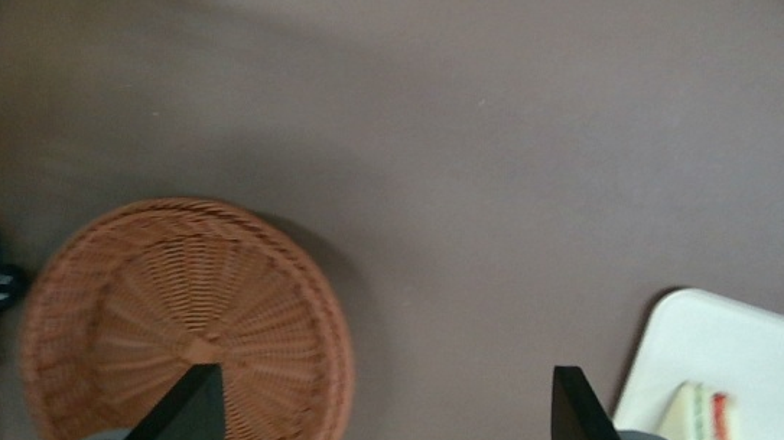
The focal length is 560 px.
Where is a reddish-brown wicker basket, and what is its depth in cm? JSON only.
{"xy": [175, 284], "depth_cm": 51.2}
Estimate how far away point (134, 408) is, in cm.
52.3
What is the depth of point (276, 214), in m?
0.52
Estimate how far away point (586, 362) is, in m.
0.52
